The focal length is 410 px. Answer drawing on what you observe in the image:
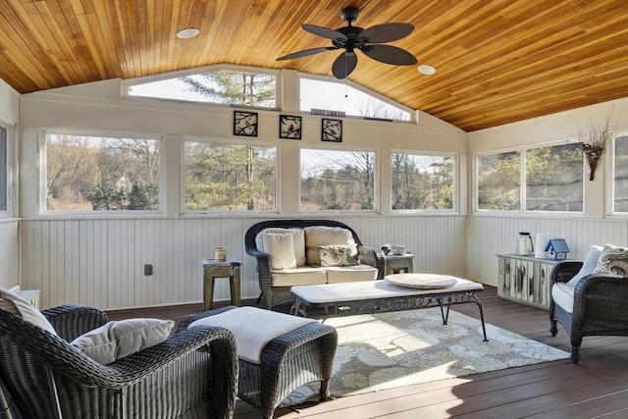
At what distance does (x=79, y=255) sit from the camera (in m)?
4.53

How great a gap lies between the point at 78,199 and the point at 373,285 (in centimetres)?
339

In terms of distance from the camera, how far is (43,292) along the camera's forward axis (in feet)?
14.4

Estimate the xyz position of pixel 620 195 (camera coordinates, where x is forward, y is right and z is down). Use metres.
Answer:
(4.52, 3.34, -0.15)

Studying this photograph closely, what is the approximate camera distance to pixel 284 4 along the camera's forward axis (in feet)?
11.3

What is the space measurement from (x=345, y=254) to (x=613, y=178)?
10.1 feet

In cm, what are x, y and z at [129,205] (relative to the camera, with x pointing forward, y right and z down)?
(482, -215, -5)

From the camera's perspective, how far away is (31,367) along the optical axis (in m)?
1.38

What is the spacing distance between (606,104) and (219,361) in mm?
4895

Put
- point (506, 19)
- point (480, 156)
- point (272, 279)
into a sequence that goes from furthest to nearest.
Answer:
1. point (480, 156)
2. point (272, 279)
3. point (506, 19)

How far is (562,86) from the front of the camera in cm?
448

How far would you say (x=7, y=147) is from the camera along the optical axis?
13.7 ft

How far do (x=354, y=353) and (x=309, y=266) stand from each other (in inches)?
65.2

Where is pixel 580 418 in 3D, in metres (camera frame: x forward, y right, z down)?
(2.29, 1.48, 1.16)

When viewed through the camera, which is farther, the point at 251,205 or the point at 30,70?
the point at 251,205

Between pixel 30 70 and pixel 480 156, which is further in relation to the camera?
pixel 480 156

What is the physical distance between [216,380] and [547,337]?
3.14m

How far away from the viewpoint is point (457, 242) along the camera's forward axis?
6.47 m

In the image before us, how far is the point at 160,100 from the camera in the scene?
4.86 metres

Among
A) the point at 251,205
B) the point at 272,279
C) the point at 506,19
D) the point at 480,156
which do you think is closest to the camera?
the point at 506,19

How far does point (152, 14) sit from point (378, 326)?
332 centimetres

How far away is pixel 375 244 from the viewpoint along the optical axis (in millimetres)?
5918

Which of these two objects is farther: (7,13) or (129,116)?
(129,116)
